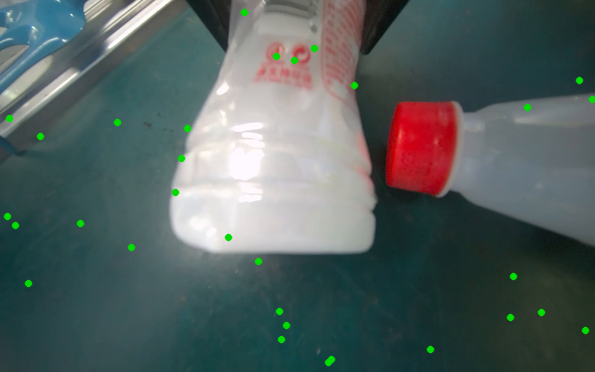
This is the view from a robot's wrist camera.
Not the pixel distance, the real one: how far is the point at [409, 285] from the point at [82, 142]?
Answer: Around 18 cm, point to point.
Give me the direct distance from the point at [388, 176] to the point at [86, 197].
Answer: Estimated: 14 cm.
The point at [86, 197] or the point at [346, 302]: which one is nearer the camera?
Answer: The point at [346, 302] is closer to the camera.
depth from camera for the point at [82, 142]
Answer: Looks like 12 cm.
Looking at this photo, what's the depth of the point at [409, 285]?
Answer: 8 cm, roughly.
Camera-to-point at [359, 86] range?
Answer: 10 cm from the camera.
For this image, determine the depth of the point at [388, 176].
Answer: That's 8 cm.
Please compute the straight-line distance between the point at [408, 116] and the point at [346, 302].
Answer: I'd say 7 cm.
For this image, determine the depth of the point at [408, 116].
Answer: Depth: 7 cm.
